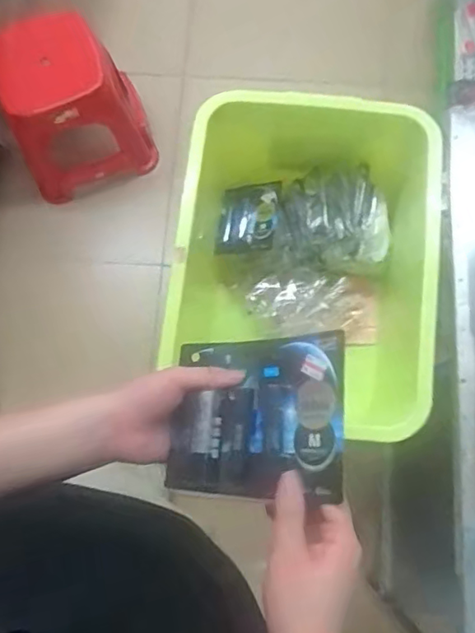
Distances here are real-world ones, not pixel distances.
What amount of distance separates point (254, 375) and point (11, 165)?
130.2 cm

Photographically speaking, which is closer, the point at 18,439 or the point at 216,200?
the point at 18,439

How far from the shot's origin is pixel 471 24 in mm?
1574

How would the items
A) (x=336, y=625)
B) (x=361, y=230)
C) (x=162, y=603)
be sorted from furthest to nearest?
1. (x=361, y=230)
2. (x=162, y=603)
3. (x=336, y=625)

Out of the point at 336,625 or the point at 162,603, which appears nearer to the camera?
the point at 336,625

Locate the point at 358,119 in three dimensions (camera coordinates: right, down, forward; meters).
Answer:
(0.187, -0.304, 0.879)

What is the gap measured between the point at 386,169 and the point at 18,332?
3.982ft

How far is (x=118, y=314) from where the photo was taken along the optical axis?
1.717 meters

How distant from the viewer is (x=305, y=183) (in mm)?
1003

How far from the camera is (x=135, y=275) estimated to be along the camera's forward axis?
1.681 metres

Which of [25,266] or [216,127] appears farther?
[25,266]

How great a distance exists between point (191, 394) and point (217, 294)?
56.8cm

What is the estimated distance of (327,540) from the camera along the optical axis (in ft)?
1.368

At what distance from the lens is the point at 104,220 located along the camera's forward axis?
1.709 m

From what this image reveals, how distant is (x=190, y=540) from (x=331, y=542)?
0.752 feet

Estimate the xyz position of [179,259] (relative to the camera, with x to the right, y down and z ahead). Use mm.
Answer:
(-80, -80, 811)

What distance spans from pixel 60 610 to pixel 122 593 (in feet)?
0.185

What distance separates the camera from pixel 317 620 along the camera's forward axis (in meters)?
0.395

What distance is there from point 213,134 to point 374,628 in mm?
1262

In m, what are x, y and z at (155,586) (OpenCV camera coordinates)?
(-0.080, 0.263, 0.568)

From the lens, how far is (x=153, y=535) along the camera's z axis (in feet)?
1.951

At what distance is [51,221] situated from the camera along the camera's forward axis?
1.691 m

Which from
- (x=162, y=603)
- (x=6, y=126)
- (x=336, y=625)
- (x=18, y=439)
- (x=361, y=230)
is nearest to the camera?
(x=336, y=625)
